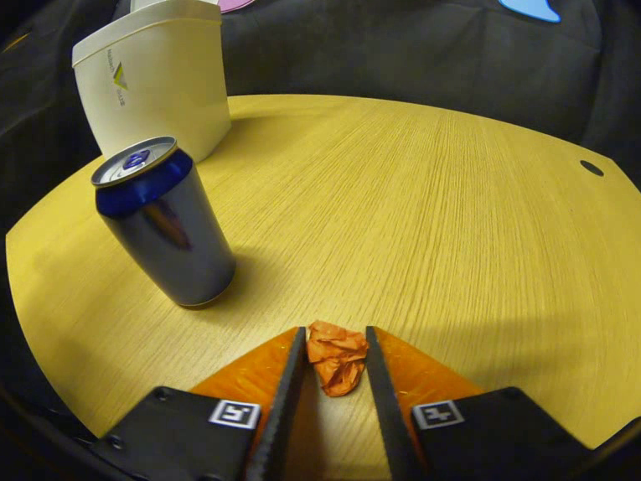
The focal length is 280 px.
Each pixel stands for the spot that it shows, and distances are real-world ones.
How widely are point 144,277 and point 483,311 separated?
245mm

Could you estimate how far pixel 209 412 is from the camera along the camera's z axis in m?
0.061

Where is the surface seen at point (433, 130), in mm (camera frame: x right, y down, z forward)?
(172, -195, 370)

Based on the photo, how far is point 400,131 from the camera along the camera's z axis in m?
0.361

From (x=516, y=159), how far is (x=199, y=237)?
391mm

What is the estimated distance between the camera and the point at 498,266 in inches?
6.55

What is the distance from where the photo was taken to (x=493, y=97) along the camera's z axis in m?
0.463

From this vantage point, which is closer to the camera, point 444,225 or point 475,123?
point 444,225

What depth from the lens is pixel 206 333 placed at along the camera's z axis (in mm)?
148

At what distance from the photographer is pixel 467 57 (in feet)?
1.357

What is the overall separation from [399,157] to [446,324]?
0.226m

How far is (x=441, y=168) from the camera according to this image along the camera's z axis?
0.896ft

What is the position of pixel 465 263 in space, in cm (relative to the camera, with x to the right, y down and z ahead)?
(10.1, 1.7, 17.2)

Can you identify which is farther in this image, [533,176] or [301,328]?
[533,176]

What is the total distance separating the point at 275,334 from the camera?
0.477 ft

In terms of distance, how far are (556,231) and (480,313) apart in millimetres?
146

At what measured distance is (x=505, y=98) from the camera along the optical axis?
44.8cm

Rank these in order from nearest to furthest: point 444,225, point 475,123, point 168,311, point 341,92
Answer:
point 168,311, point 444,225, point 475,123, point 341,92

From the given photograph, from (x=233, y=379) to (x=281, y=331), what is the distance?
2.34 inches

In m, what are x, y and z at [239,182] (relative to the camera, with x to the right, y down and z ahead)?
(-0.085, -0.070, 0.275)

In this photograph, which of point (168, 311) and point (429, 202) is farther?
point (429, 202)

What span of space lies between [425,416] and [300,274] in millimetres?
129

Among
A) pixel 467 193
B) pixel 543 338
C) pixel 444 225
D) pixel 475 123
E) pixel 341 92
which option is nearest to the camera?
pixel 543 338
